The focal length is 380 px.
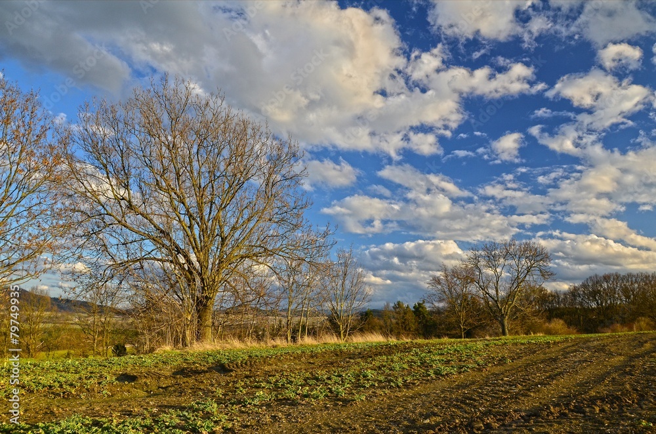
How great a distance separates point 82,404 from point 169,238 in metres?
10.7

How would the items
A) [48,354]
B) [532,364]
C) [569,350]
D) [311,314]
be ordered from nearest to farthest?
[532,364] → [569,350] → [48,354] → [311,314]

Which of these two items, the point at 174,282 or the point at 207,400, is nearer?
the point at 207,400

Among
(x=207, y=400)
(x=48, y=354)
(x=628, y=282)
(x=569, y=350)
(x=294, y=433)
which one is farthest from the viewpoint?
(x=628, y=282)

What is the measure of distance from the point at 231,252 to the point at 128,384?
1020 cm

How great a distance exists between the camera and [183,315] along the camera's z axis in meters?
16.0

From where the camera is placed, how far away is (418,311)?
65188mm

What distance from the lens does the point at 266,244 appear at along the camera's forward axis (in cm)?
1770

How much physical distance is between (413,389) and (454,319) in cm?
4841

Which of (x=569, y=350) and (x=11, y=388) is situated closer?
(x=11, y=388)

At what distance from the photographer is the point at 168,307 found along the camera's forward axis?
1555 centimetres

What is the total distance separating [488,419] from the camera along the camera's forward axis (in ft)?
16.8

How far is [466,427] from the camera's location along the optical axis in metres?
4.89

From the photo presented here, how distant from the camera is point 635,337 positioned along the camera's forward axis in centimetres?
1723

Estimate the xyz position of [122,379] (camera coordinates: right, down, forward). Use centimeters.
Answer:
(-415, 329, 771)

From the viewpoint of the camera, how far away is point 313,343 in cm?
1752

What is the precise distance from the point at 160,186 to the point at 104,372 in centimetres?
964

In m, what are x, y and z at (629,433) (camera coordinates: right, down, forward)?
(3.51, 2.52, 4.46)

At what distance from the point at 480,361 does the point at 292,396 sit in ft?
18.9

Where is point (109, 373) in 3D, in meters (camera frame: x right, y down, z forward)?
(-4.61, 3.31, 8.09)

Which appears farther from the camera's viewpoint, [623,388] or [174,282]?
[174,282]

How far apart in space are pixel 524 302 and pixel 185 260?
42.2 meters

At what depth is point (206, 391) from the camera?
699 cm
